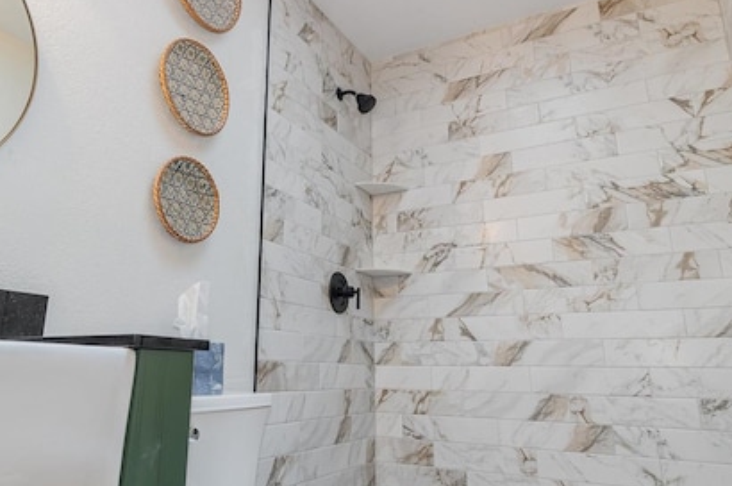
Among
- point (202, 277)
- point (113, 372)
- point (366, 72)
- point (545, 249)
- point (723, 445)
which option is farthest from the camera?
point (366, 72)

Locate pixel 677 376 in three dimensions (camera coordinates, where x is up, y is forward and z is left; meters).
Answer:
(-0.44, 2.11, -1.04)

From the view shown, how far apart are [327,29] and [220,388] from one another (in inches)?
67.1

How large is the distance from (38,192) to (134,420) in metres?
0.63

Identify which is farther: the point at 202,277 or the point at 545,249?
the point at 545,249

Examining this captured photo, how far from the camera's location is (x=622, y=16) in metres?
2.44

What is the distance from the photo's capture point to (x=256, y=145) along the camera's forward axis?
6.45ft

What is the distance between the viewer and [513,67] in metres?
2.59

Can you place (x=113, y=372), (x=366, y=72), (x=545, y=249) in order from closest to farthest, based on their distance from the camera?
(x=113, y=372)
(x=545, y=249)
(x=366, y=72)

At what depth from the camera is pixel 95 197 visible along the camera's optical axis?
1.34 metres

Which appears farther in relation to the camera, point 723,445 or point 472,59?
point 472,59

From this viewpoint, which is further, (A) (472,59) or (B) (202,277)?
(A) (472,59)

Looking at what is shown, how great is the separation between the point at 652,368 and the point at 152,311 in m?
1.70

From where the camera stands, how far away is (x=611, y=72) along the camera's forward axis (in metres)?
2.40

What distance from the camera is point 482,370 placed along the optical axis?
2.37 m

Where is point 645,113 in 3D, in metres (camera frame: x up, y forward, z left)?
(0.50, 2.31, -1.06)

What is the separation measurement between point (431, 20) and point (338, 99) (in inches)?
22.3

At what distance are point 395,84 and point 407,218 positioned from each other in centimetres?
70

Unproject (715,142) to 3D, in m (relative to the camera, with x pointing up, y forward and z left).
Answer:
(0.37, 2.19, -1.23)

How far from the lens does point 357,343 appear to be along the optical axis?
2.45 m

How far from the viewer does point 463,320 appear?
244 centimetres

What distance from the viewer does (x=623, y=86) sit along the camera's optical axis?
2.37 meters

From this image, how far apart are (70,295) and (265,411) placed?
59 centimetres
